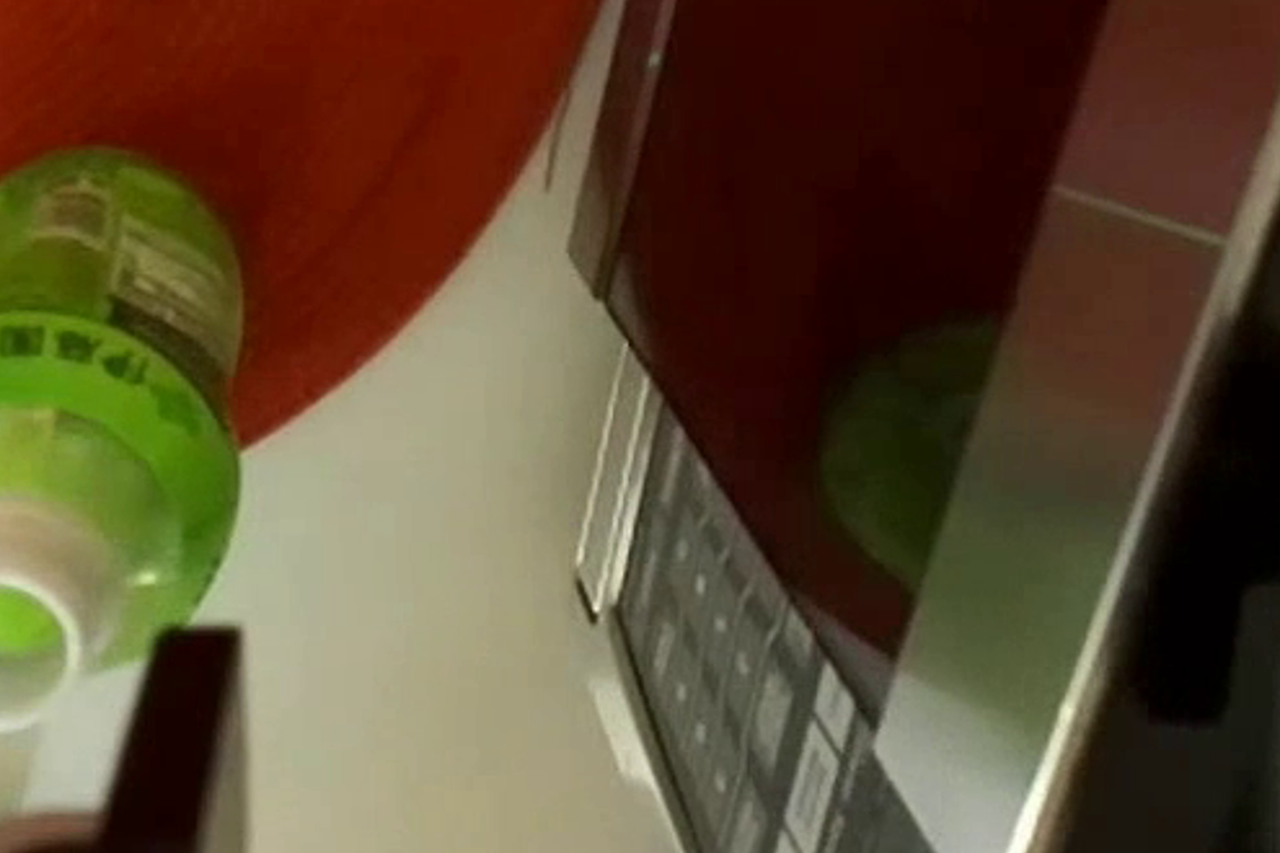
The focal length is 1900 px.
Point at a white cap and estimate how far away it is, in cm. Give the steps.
Location: (6, 541)
Endpoints: (10, 497), (10, 730)
Size in pixels = 730 - 497 = 233 px
Physical size ≈ 3.3 cm
Depth = focal length · physical size / size in pixels = 1900 · 3.3 / 233 = 26.9 cm
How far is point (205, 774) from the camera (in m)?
0.13
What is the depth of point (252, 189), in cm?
44.9
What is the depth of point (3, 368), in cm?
29.4
